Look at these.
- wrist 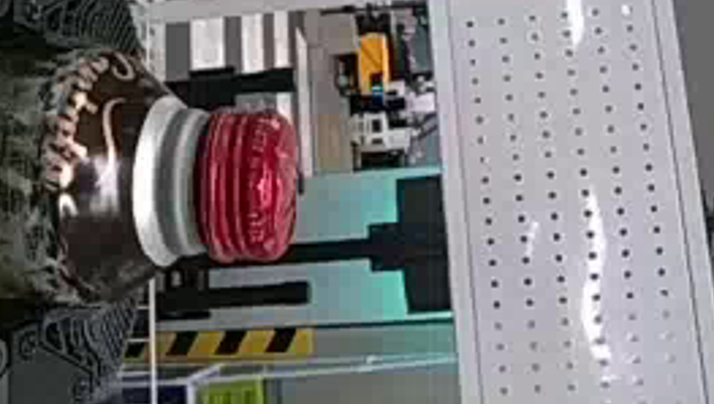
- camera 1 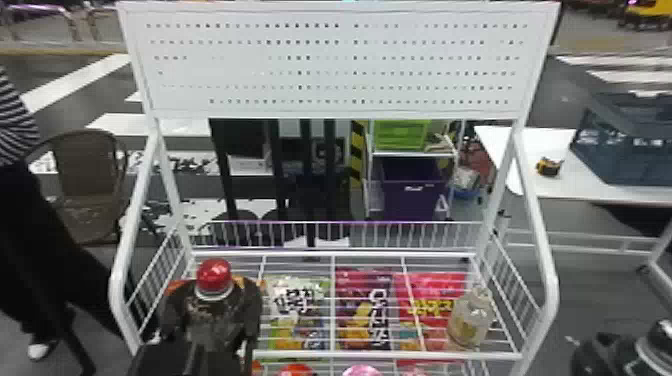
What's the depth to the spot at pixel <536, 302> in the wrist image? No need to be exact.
45 cm

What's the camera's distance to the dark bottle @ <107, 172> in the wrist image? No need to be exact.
12 cm

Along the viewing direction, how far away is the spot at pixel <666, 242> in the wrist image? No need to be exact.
44 cm

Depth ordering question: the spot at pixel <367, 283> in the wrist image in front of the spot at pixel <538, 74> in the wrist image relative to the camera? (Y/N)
N

